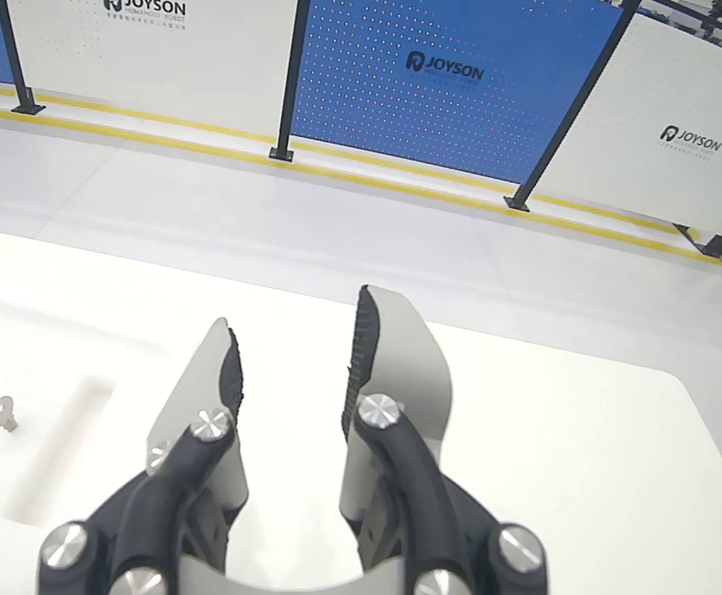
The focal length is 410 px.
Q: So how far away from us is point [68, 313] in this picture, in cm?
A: 27.0 cm.
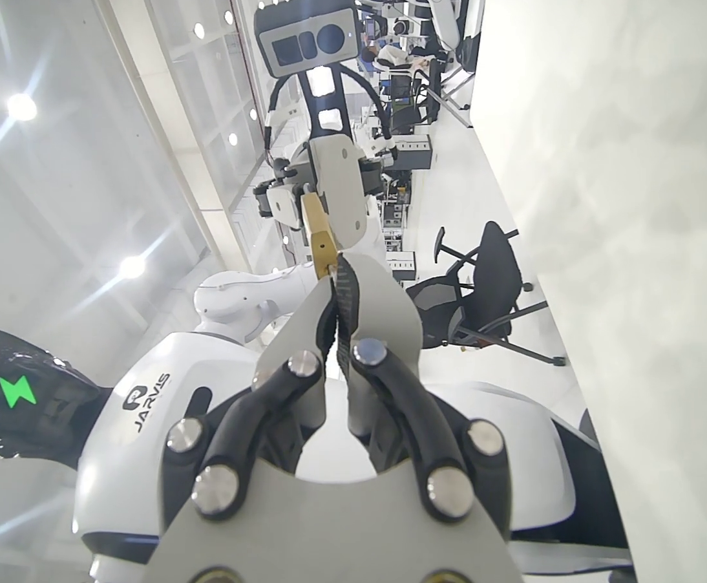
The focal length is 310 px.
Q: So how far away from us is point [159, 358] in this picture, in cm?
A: 41.1 cm.
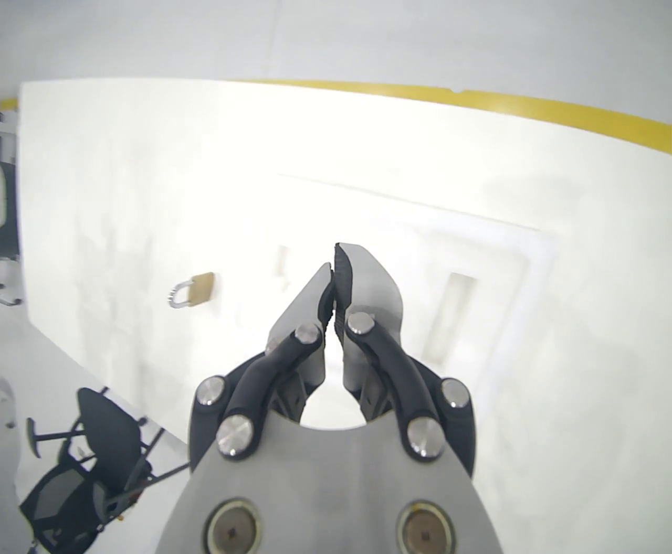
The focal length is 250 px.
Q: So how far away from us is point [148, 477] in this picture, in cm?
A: 113.9 cm.
